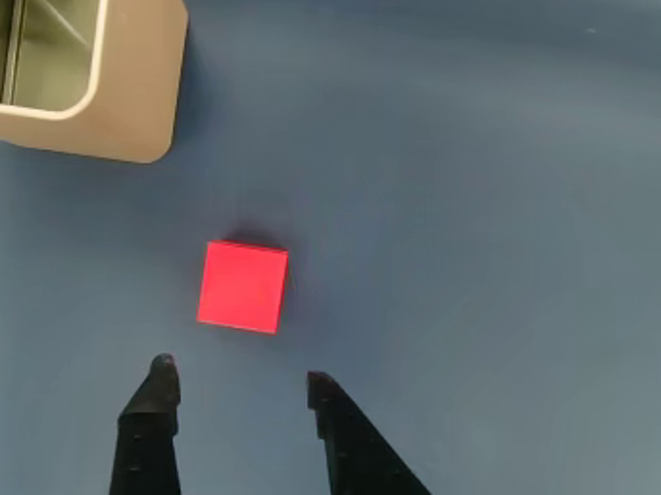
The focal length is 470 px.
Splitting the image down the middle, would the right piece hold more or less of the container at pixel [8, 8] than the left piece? less
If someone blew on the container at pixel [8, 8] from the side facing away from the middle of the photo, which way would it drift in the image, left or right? right
